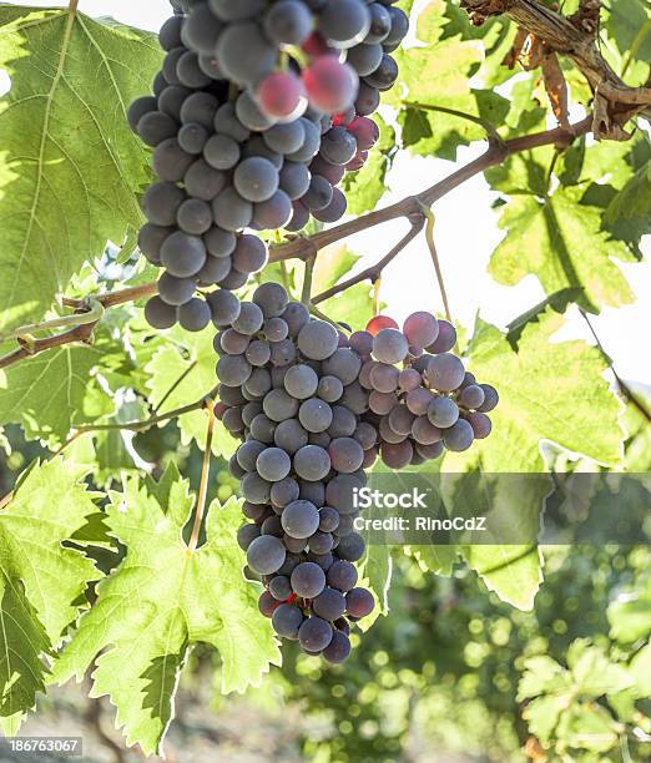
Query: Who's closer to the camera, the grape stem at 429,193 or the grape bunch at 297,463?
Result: The grape bunch.
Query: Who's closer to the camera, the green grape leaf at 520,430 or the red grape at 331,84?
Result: The red grape.
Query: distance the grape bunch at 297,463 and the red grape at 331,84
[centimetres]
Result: Around 22.6 cm.
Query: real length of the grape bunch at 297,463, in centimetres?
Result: Around 16.7 cm.
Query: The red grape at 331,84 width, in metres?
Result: Around 0.015 m.
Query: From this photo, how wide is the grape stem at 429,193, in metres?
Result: Around 0.008 m.
